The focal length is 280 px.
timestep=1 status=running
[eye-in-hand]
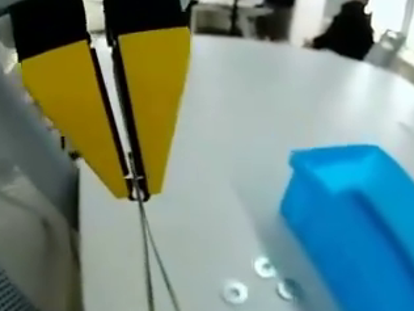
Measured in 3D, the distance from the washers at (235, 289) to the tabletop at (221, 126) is 8 in.
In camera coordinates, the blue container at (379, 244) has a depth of 8 in.
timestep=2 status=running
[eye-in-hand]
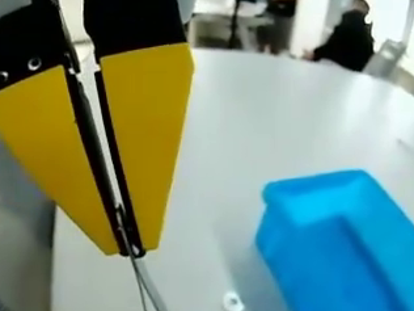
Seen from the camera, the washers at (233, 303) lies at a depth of 7 in.
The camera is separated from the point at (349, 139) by 16 in.
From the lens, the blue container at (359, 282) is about 7 in away.
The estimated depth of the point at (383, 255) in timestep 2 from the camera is 8 in.
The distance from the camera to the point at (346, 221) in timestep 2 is 9 in.
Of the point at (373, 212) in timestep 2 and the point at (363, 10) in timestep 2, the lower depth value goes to the point at (373, 212) in timestep 2.
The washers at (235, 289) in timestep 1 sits 6 in from the camera.
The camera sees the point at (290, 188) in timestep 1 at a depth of 8 in.
